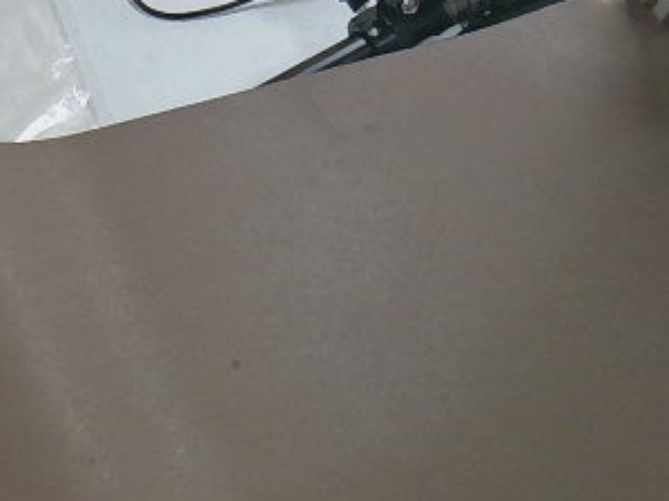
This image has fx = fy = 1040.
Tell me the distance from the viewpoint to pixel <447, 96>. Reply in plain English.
From the lens, pixel <447, 96> is about 45 centimetres away.

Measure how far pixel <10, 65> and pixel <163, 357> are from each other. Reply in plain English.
The Euclidean distance from pixel <10, 65> to pixel <163, 357> measures 28 centimetres.

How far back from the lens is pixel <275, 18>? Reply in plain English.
Measured from the camera, pixel <275, 18> is 62 centimetres away.

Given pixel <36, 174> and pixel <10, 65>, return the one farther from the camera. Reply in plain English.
Depth comparison of pixel <36, 174> and pixel <10, 65>: the farther is pixel <10, 65>.

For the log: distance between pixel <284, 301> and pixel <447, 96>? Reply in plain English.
The Euclidean distance from pixel <284, 301> to pixel <447, 96> measures 13 centimetres.

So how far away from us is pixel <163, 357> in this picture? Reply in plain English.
Pixel <163, 357> is at a depth of 36 centimetres.

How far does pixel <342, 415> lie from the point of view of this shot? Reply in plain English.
Pixel <342, 415> has a depth from the camera of 35 centimetres.

